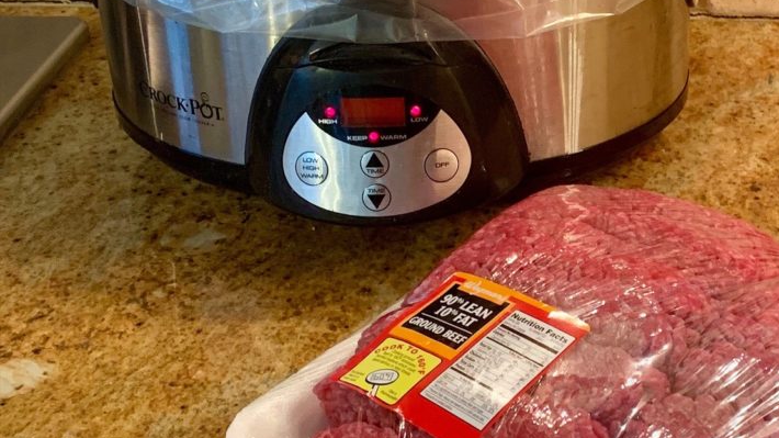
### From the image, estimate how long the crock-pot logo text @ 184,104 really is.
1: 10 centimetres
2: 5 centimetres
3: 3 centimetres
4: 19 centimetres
2

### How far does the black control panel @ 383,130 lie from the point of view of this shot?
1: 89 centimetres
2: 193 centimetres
1

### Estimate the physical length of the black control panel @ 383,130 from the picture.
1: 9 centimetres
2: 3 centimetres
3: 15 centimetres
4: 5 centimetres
3

